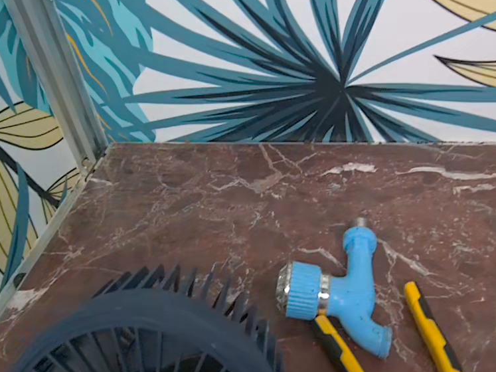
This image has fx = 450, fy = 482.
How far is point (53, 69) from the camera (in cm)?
48.6
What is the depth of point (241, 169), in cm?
47.5
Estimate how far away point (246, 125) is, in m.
0.53
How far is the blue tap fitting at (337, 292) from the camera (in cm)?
33.4
